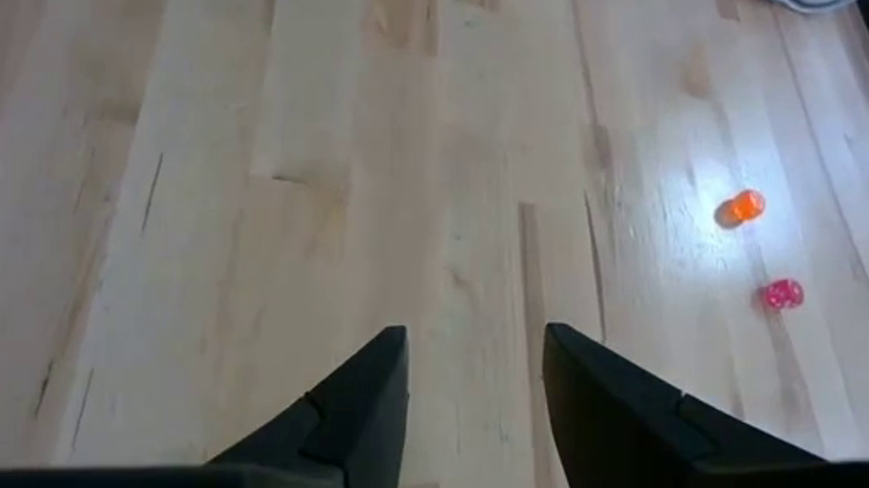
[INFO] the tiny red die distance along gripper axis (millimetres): 201
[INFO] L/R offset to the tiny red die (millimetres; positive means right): +195
